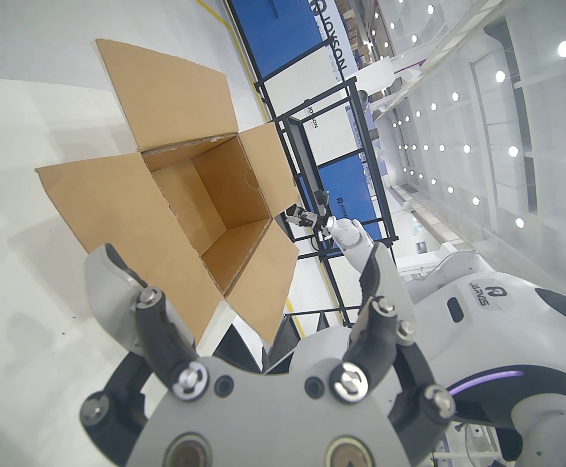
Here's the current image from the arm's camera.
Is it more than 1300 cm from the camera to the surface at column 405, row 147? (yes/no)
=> no
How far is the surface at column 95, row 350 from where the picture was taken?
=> 28.5 cm
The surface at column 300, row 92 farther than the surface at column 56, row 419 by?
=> 260.1 cm
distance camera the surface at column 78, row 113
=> 33.2 cm
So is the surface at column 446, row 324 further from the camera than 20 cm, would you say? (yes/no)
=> yes
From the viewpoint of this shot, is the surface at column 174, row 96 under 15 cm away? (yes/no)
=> no
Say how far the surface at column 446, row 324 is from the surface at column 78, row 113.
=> 78.1 cm
